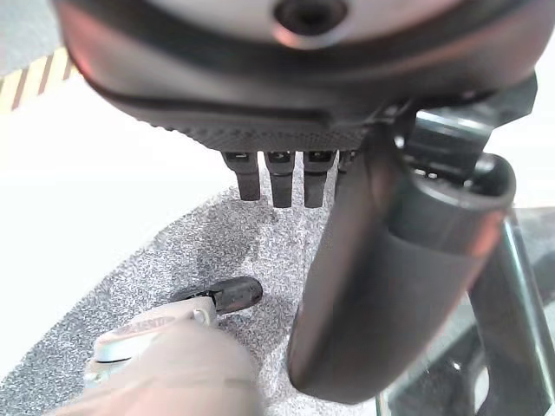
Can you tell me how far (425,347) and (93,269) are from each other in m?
0.632

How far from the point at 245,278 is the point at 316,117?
0.543 meters

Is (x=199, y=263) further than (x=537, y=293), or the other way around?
(x=199, y=263)

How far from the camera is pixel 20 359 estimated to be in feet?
1.558

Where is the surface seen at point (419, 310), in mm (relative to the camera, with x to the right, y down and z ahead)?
(28, 20, 57)

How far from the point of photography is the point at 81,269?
522 millimetres

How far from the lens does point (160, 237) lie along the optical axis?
554 millimetres

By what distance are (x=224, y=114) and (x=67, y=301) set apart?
2.103 ft

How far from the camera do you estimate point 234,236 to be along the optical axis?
58.1 cm

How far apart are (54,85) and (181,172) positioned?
33.4 cm

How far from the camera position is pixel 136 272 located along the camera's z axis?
0.538m

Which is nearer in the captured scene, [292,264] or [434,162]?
[434,162]

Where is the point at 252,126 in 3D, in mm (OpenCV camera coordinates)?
(-10, -24, 68)

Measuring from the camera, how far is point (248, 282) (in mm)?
564

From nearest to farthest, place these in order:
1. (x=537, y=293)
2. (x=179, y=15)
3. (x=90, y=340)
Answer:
(x=179, y=15) → (x=537, y=293) → (x=90, y=340)

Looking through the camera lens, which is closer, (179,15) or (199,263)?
(179,15)

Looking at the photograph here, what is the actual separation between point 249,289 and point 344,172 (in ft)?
1.518

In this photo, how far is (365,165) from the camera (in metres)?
0.057

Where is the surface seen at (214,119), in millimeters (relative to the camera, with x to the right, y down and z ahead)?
(-19, -24, 65)

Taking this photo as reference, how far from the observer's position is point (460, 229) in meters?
0.047

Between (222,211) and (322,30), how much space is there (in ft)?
1.841

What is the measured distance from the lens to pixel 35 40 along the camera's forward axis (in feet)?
1.874

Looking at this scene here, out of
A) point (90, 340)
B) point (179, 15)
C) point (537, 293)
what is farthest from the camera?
point (90, 340)
